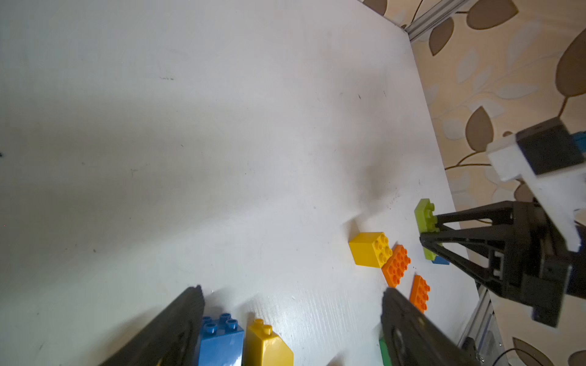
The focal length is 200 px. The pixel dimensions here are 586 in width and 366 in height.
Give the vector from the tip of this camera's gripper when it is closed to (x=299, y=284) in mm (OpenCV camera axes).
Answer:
(8, 56, 131)

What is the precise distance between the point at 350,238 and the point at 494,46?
619 mm

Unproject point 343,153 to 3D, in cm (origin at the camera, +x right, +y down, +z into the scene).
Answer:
(7.8, -4.2, 31.3)

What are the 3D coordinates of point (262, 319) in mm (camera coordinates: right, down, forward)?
(-28, 123, 197)

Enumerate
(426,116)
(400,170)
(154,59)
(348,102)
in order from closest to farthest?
(154,59)
(348,102)
(400,170)
(426,116)

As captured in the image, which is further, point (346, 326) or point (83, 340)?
point (346, 326)

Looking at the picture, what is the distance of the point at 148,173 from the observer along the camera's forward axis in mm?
165

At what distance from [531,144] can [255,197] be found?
0.255 m

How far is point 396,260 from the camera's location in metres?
0.320

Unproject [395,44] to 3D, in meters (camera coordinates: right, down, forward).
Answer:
(0.258, -0.324, 0.511)

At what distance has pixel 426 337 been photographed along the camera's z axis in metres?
0.065

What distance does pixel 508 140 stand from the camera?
0.193m

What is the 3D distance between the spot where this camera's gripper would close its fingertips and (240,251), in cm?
11.2

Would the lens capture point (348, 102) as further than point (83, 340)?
Yes

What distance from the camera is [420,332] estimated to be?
68 millimetres

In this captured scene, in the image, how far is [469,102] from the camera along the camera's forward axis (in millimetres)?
560

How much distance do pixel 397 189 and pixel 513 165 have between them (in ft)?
0.661

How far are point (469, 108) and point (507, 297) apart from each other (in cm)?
54.0

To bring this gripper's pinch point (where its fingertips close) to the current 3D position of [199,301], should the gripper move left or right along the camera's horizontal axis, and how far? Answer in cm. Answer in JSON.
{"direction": "left", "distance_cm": 4.3}

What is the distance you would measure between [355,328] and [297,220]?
0.156 metres

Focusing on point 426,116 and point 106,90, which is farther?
point 426,116

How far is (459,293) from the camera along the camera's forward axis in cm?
45.9

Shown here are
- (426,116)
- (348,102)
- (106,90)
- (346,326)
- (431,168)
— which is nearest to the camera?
(106,90)

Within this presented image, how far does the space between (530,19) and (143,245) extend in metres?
0.818

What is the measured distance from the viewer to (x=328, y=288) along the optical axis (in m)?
0.249

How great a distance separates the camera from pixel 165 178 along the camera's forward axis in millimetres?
171

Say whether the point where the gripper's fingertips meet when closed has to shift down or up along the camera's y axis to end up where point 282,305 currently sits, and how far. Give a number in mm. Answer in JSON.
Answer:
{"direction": "down", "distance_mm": 68}
